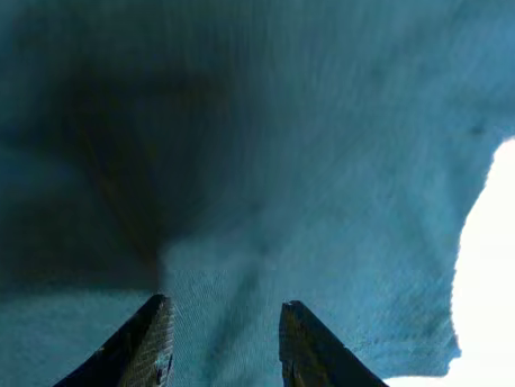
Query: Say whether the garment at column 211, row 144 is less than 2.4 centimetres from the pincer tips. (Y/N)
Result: N
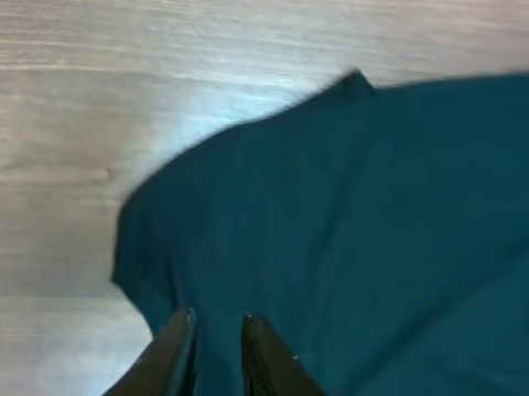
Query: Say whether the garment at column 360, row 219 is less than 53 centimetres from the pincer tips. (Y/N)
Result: Y
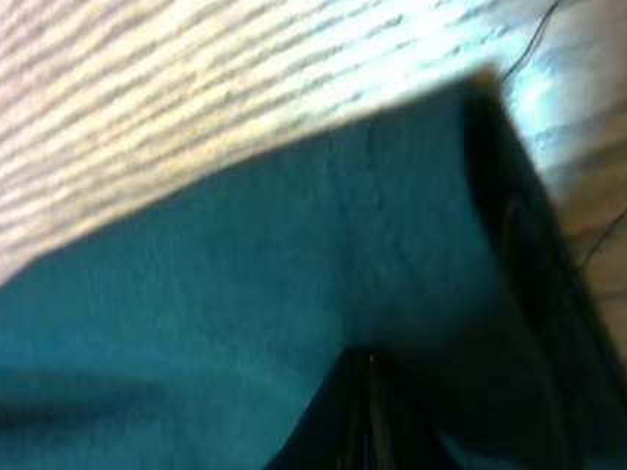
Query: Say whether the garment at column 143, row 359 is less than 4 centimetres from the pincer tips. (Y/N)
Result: N
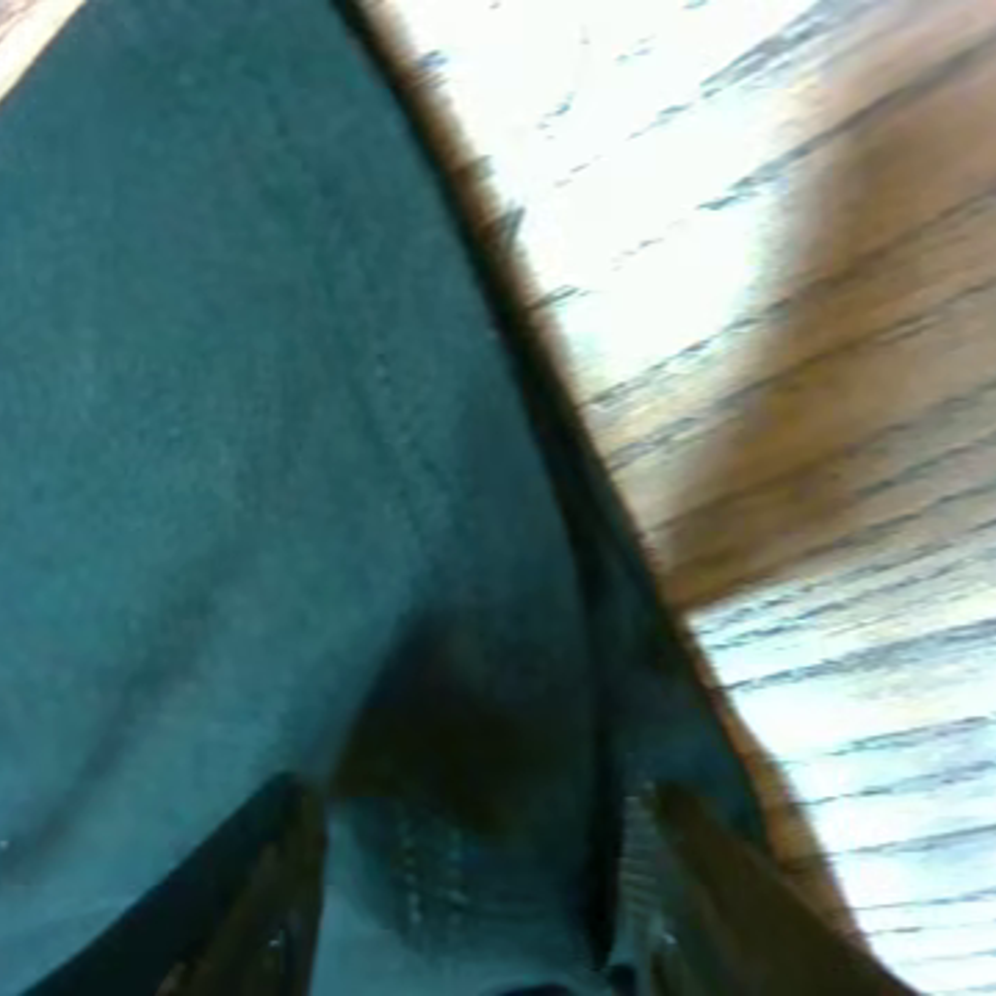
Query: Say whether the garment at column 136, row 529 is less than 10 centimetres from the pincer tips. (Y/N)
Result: Y
